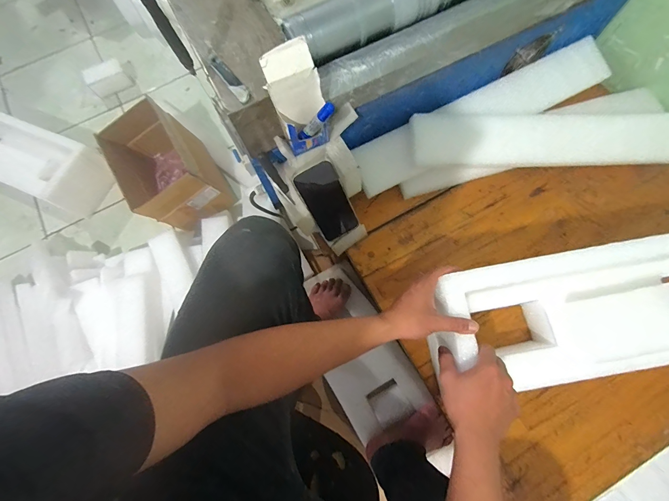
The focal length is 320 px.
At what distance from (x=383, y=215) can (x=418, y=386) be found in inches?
17.25

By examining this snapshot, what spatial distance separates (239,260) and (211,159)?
0.81m

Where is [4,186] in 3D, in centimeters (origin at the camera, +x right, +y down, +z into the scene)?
(-121.4, -23.6, 117.2)

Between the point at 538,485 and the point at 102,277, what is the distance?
111.1 cm

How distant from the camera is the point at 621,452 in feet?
1.85

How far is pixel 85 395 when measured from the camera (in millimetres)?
294

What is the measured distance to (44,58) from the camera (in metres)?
1.40

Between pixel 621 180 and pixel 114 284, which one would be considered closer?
pixel 621 180

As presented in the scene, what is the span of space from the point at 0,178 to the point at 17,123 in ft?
0.75

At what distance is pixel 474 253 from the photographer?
0.68 metres

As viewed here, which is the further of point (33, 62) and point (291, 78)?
point (33, 62)

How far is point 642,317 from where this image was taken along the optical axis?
0.53 meters

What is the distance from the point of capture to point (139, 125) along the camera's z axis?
39.65 inches

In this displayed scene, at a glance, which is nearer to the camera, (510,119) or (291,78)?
(291,78)

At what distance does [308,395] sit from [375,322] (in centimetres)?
57.6

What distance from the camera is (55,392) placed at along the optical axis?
27.5cm

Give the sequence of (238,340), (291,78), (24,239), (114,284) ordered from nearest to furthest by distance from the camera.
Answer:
(238,340)
(291,78)
(114,284)
(24,239)

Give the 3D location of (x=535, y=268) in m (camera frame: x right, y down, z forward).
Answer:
(0.310, 0.028, 0.492)

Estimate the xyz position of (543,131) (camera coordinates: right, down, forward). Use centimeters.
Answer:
(44.8, -25.4, 68.1)

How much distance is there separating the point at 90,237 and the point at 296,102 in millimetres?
1069

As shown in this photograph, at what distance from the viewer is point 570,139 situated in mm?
681

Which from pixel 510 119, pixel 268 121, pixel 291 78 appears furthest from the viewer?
pixel 510 119

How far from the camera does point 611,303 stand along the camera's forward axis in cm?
54.5
